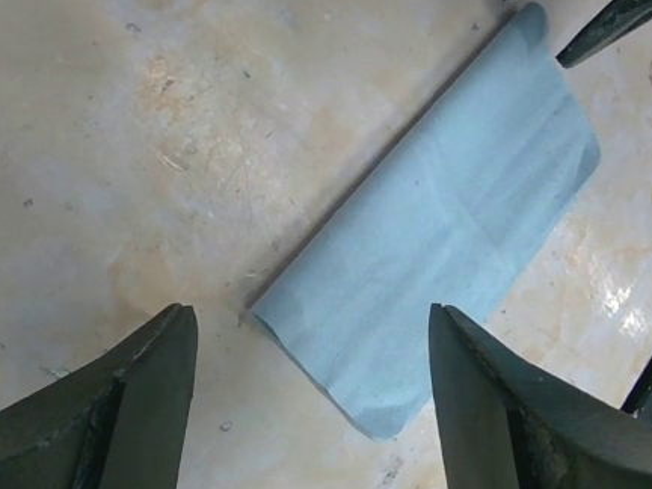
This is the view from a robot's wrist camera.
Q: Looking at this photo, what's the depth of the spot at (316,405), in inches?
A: 7.5
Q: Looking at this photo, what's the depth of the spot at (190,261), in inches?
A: 6.5
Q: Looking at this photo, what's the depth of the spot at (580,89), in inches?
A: 9.3
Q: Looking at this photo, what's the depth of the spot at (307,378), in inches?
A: 7.4
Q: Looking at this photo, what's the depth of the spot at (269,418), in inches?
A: 7.2
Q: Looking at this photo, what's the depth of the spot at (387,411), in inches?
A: 8.0
